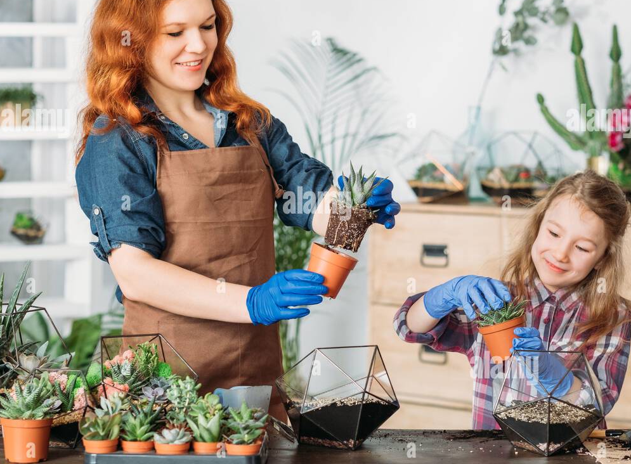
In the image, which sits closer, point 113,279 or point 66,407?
point 66,407

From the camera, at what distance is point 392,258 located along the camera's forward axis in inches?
150

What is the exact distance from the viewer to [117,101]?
6.25 ft

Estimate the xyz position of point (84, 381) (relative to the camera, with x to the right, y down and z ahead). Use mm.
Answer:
(-393, 255, 1569)

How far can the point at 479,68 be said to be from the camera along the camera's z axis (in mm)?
4172

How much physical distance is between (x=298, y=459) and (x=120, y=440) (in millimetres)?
290

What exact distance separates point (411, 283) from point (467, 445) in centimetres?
216

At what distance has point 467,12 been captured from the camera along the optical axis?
4.18 metres

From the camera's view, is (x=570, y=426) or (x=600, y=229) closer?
(x=570, y=426)

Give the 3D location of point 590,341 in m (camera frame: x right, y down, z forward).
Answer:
(0.59, 0.24, 1.99)

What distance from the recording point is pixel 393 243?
3.81 metres

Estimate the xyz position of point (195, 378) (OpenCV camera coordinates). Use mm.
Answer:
(-214, 260, 1638)

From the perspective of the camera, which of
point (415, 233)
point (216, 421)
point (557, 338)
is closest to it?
point (216, 421)

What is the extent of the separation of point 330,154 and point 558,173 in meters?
1.16

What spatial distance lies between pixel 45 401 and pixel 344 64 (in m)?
3.08

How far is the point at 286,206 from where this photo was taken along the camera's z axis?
7.06 feet

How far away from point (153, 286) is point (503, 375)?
70 cm

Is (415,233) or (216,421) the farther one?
(415,233)

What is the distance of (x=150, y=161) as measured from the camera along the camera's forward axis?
6.24 ft

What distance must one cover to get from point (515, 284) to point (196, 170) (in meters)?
0.80

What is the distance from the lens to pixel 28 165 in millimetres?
4440

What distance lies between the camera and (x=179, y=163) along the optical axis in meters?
1.94

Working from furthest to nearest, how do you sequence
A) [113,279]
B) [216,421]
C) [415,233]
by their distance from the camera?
1. [113,279]
2. [415,233]
3. [216,421]
